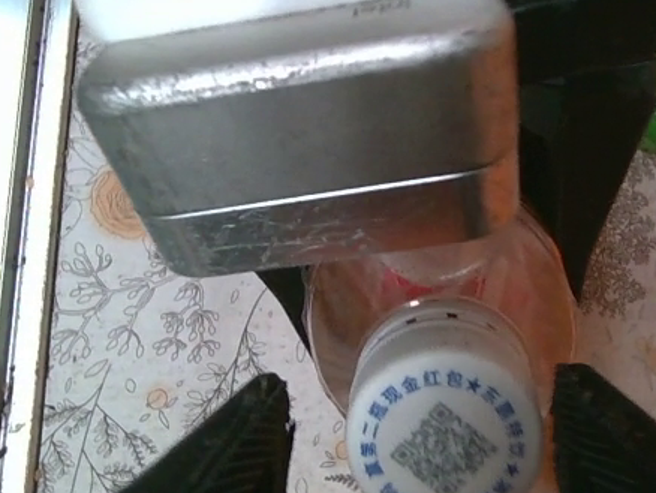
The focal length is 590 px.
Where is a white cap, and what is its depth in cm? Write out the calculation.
Location: (444, 420)
Edges: (348, 415), (541, 415)
Span in the image = 541 - 348 = 193 px
Actual span ≈ 2.7 cm
Depth = focal length × actual span / span in the image = 590 × 2.7 / 193 = 8.3 cm
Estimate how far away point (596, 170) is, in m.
0.121
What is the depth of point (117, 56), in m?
0.054
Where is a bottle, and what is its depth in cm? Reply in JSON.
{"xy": [441, 343], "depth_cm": 8.2}
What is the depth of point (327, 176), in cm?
5.6
